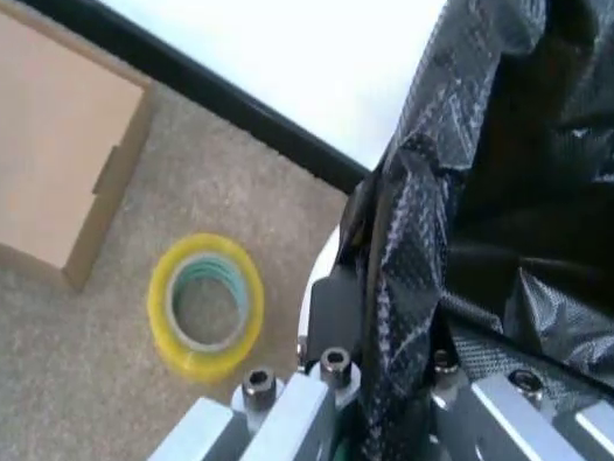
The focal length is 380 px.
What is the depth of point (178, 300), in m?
0.434
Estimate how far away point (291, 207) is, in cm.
54.0
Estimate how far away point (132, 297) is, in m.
0.419
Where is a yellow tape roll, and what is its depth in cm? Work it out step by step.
Position in the image: (199, 365)
Edges: (147, 308), (263, 308)
Apparent size = 263 − 147 = 116 px
Actual size ≈ 12.1 cm
Depth = focal length × actual size ÷ apparent size = 380 × 12.1 ÷ 116 = 39.6 cm
